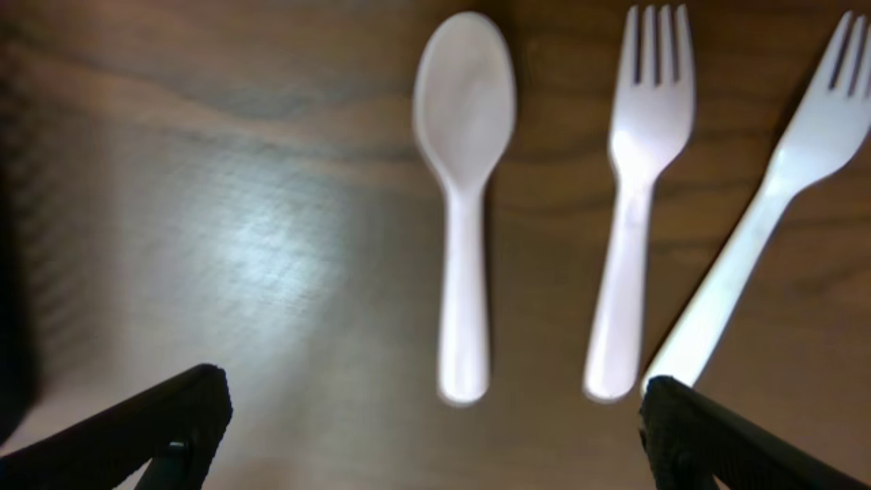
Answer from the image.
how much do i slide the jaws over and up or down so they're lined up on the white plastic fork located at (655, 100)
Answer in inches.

2.9 to the right, then 2.1 up

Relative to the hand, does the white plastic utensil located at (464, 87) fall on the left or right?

right

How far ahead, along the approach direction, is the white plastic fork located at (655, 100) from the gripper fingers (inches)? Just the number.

3.2

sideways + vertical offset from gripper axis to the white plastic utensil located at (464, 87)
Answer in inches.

0.4 to the right, then 2.2 up

